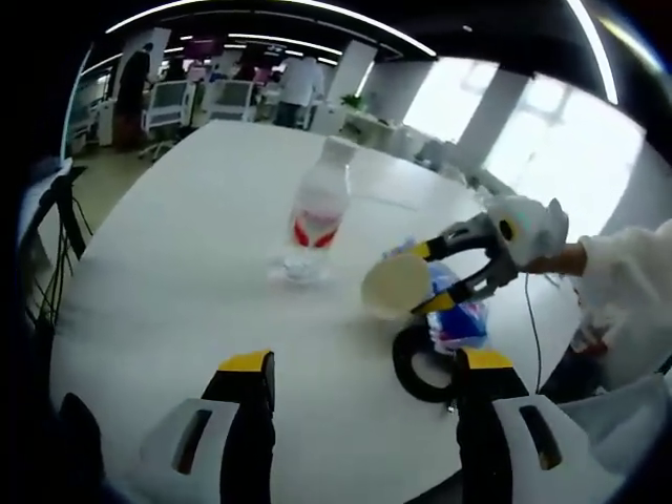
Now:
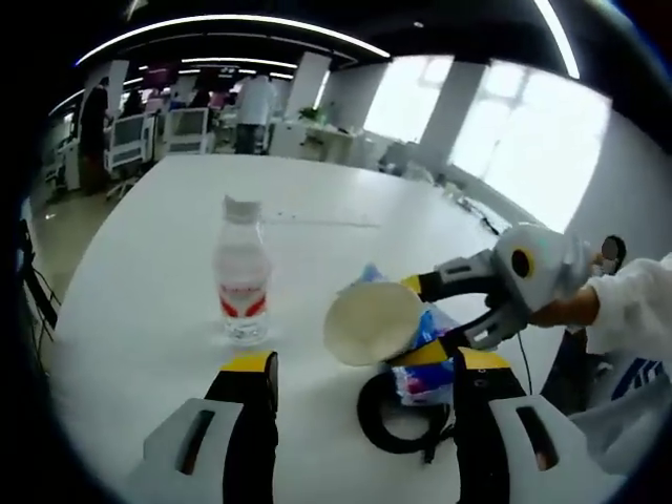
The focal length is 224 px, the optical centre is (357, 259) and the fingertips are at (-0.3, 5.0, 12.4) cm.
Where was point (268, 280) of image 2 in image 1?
[341, 217]
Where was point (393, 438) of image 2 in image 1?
[421, 382]
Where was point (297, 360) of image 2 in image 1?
[342, 301]
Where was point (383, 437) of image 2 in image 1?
[412, 381]
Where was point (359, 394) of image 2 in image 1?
[394, 337]
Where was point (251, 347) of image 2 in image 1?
[302, 284]
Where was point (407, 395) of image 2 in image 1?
[439, 342]
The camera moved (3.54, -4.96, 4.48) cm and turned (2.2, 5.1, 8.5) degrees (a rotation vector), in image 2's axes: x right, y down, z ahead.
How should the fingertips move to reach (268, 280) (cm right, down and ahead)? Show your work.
Match in image 1: (341, 217)
Lens distortion: small
Corrected for the turn = (341, 217) rotated by (-2.2, -5.1, -8.5) degrees = (316, 230)
Disparity in y = 230 - 280 = -50 px
Pixels from centre = 230 - 259 = -29 px
Depth = (focal length * move down - pixels from centre * move ahead) / disparity = (224 * (-4.96) - (-29) * 4.48) / (-50) = (-1111.04 - (-129.92)) / (-50) = -981.12 / (-50) = 19.6 cm
Right of the camera ~ -8.3 cm
Down from the camera ~ 2.0 cm
From the fingertips = (right, down, depth) - fingertips = (-8.3, 2.0, 19.6) - (-0.3, 5.0, 12.4) = (-8.0, -3.0, 7.2) cm
Is that point where the fingertips would close? no
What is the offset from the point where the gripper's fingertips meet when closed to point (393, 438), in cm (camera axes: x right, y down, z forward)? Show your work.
Match in image 1: (421, 382)
Lens distortion: too large to triangulate
Depth by eye ~ 18.0 cm
Right of the camera ~ 3.8 cm
Down from the camera ~ 19.1 cm
From the fingertips = (right, down, depth) - fingertips = (3.8, 19.1, 18.0) - (-0.3, 5.0, 12.4) = (4.1, 14.1, 5.6) cm
Is that point where the fingertips would close? no
